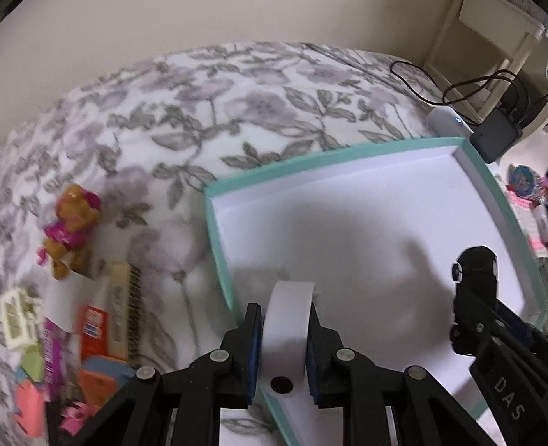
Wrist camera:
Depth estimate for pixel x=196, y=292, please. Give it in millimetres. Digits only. 147
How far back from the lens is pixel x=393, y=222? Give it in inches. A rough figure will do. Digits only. 7
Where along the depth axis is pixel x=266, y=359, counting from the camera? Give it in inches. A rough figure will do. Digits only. 3
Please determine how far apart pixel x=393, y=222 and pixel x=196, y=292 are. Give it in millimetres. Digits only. 157
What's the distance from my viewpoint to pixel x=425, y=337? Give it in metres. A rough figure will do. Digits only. 0.14
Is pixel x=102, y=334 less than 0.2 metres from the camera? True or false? True
